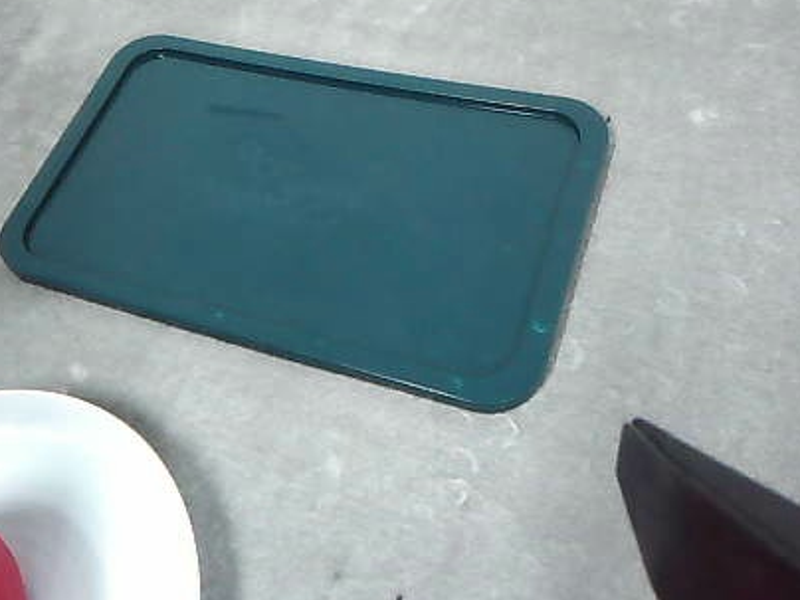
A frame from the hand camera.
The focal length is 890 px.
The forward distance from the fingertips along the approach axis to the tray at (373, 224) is 28.3 centimetres.
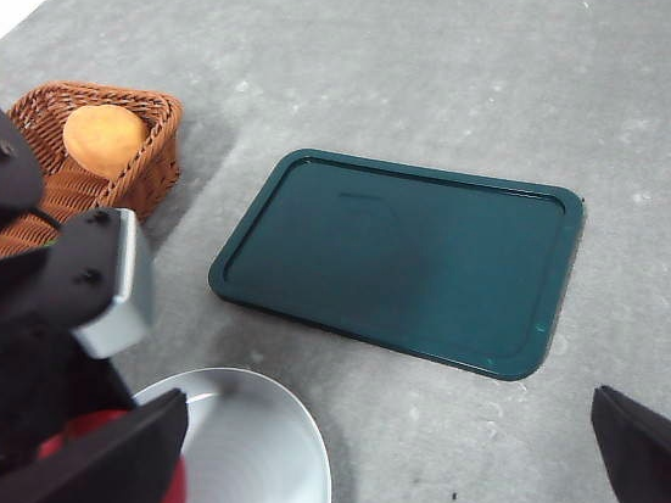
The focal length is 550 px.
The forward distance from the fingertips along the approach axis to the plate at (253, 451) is 18.8 centimetres.
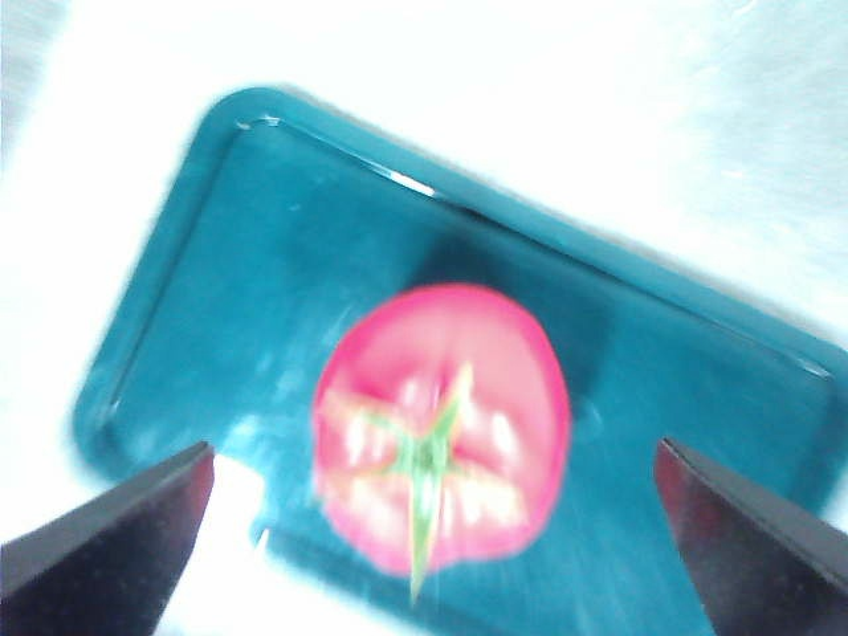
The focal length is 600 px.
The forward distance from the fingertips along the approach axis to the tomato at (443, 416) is 2.4 centimetres.
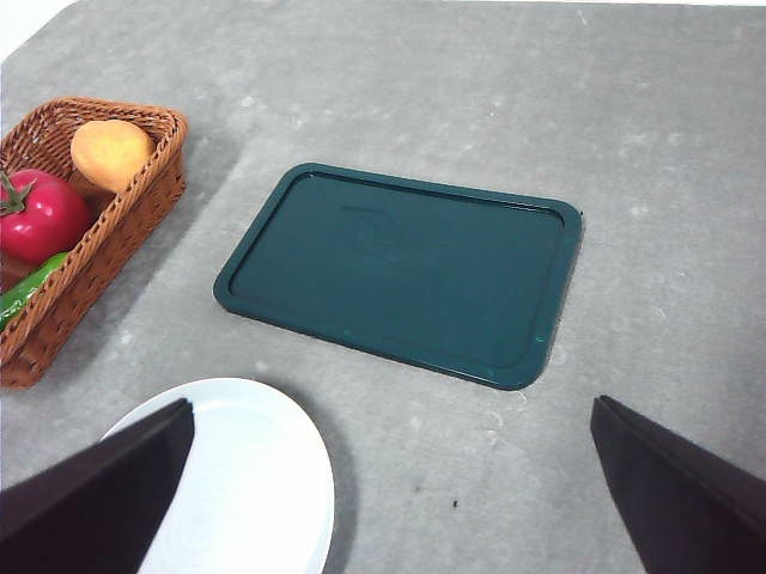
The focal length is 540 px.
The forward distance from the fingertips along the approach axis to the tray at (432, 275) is 28.6 centimetres.
